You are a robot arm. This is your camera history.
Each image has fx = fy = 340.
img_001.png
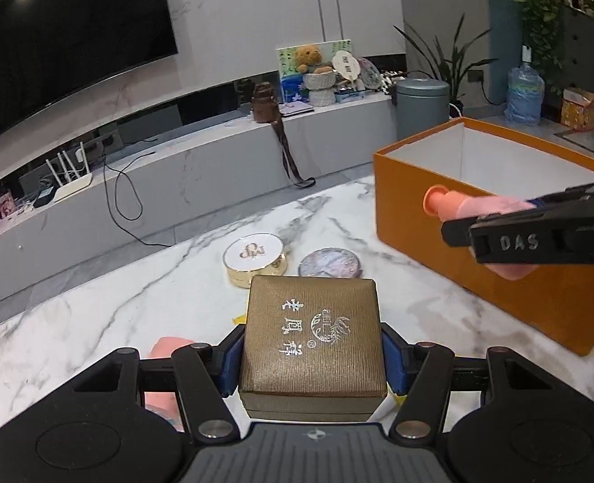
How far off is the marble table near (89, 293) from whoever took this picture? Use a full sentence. The range from the camera to the marble table near (89, 293) is 43.4 cm.
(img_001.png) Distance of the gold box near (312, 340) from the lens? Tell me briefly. The gold box near (312, 340) sits 11.9 cm from the camera.
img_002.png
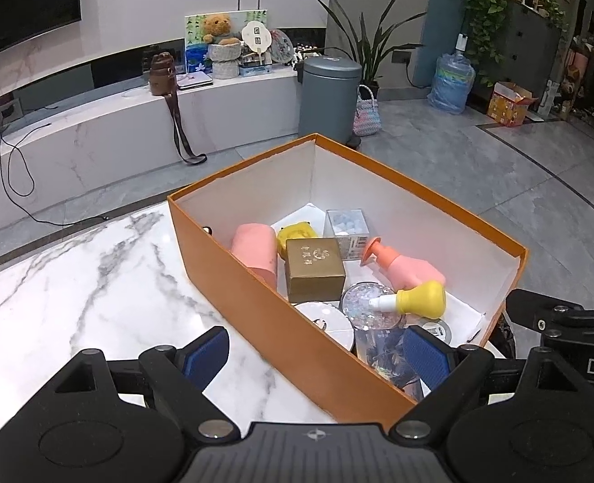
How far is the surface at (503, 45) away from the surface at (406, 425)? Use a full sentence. A string stretched from the surface at (503, 45) to the surface at (406, 425) would measure 264.6 cm.
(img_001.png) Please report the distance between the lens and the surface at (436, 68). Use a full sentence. The range from the camera to the surface at (436, 68) is 158.0 cm.
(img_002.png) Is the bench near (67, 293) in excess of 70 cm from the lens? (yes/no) No
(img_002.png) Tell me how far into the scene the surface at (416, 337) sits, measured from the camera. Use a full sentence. Relative to the camera, the surface at (416, 337) sits at a depth of 11.7 cm.
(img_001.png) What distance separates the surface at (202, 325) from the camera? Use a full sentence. Seen from the camera, the surface at (202, 325) lies at a depth of 35.2 cm.
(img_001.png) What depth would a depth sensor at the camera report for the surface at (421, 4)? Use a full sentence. The distance between the lens and the surface at (421, 4) is 146.3 cm.
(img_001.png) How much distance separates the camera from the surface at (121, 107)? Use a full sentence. The distance between the lens and the surface at (121, 107) is 128.5 cm.
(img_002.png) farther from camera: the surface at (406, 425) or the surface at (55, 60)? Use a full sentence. Checking the surface at (406, 425) against the surface at (55, 60), the farther from the camera turns out to be the surface at (55, 60).
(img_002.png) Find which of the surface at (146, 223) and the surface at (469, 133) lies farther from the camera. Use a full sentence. Of the surface at (146, 223) and the surface at (469, 133), the camera is farther from the surface at (469, 133).
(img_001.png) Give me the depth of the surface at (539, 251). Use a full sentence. Measured from the camera, the surface at (539, 251) is 11.0 cm away.
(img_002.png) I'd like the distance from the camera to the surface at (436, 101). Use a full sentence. In camera coordinates, the surface at (436, 101) has a depth of 205.6 cm.
